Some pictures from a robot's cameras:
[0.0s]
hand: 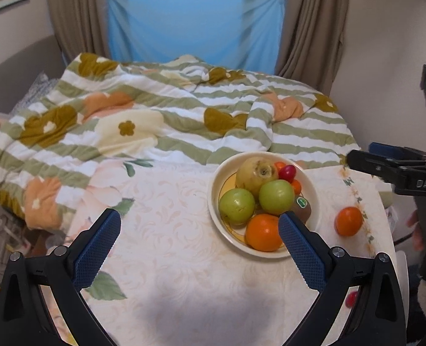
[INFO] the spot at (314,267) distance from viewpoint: 7.0 centimeters
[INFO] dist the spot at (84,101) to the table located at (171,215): 75.0 centimeters
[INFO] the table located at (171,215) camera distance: 30.0 centimeters
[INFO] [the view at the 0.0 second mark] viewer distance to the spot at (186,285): 23.3 centimeters
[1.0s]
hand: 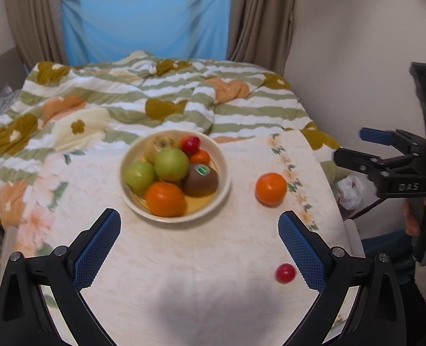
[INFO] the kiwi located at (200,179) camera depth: 30.3 centimeters
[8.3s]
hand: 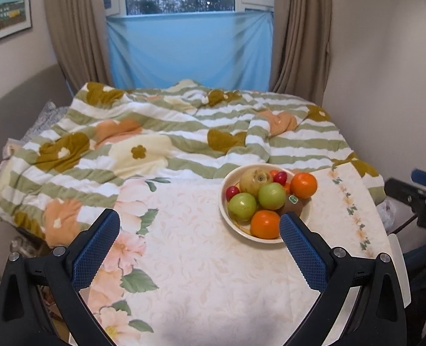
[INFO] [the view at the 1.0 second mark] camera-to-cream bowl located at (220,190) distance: 31.4 centimeters
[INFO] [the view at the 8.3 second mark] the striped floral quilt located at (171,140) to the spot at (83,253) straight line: 76.3 centimeters
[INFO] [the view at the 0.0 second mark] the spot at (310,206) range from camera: 28.6 centimeters
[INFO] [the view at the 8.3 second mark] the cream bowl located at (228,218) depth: 34.1 centimeters
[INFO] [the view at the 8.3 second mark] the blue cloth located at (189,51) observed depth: 124.1 centimeters
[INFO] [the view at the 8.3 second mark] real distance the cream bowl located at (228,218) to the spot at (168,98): 89.8 centimeters
